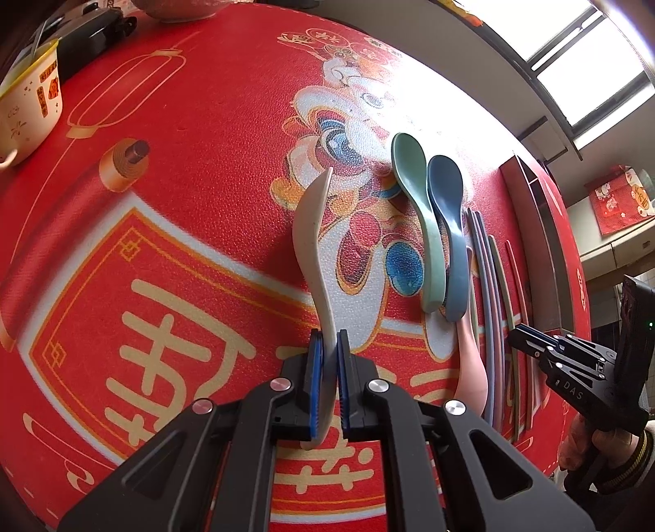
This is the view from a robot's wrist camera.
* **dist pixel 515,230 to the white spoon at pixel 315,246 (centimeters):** 30.0
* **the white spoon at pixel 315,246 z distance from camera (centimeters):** 11.7
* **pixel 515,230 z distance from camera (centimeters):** 26.4
